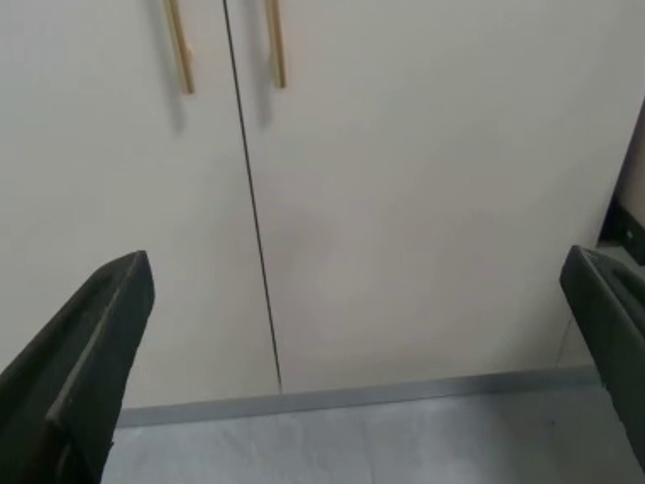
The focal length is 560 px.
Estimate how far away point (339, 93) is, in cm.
52.3
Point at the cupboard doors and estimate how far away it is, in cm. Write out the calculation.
Location: (425, 187)
Endpoints: (253, 186), (613, 186)
Span in the image = 613 - 253 = 360 px
True span ≈ 40.0 cm
Depth = focal length · true span / span in the image = 560 · 40.0 / 360 = 62.2 cm
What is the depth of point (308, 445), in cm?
84.9
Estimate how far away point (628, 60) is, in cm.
52.9
